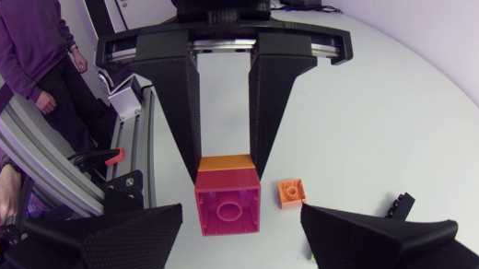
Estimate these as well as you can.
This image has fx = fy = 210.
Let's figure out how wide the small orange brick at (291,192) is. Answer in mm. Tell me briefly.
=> 33 millimeters or so.
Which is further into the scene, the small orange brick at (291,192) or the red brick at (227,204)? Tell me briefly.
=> The small orange brick, by depth.
